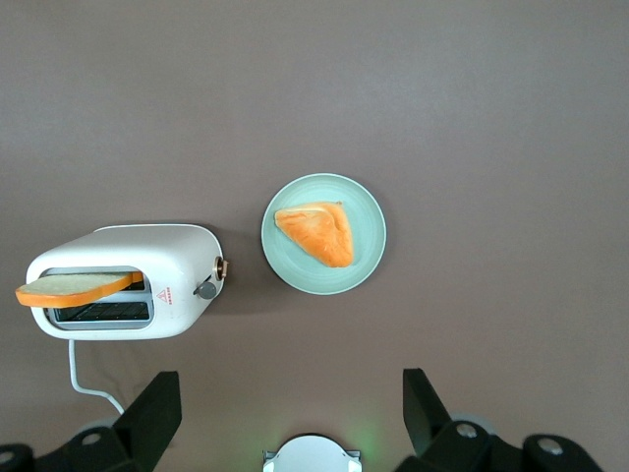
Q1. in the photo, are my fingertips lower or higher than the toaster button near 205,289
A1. Lower

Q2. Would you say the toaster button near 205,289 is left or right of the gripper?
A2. Left

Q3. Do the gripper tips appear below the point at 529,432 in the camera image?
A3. No

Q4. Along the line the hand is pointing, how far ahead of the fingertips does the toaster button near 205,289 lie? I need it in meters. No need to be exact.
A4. 0.34 meters

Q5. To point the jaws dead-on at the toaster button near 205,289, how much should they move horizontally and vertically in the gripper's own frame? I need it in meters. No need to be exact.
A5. Left 0.14 meters, down 0.06 meters

